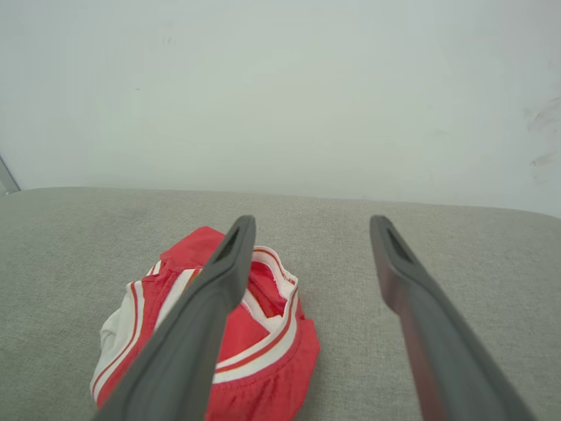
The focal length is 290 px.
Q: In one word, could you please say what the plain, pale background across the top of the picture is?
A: Wall
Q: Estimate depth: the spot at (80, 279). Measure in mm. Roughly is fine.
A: Maybe 355 millimeters.
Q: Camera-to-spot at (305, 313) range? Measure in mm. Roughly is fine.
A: I'd estimate 281 millimeters.
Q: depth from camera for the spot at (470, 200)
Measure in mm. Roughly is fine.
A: Depth: 605 millimeters.
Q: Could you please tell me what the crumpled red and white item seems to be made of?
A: It seems to be made of soft fabric.
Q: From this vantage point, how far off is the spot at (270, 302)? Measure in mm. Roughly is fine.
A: 282 millimeters, roughly.
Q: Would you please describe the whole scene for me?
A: A crumpled red and white piece of clothing lies on a flat grey surface, with a plain pale wall behind it. Two dark grey gripper fingers reach into the view from the bottom, and the left one partly covers the clothing.
